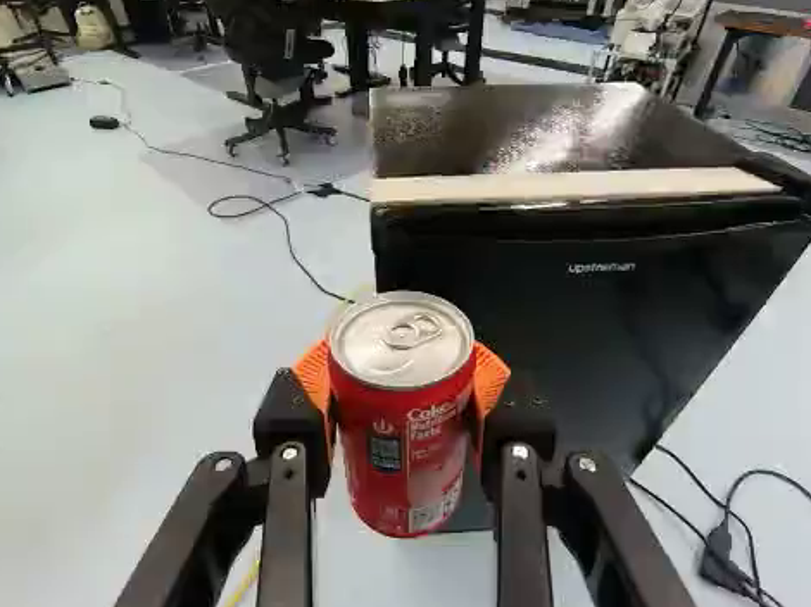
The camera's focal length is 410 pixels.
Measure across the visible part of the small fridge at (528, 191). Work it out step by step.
Physical size ≈ 61.4 cm
Edges: (396, 89), (729, 346)
Apparent size = √((729 - 396)² + (346 - 89)²) = 421 px
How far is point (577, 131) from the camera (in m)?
0.57
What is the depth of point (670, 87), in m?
2.92
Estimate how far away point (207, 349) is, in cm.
128.4
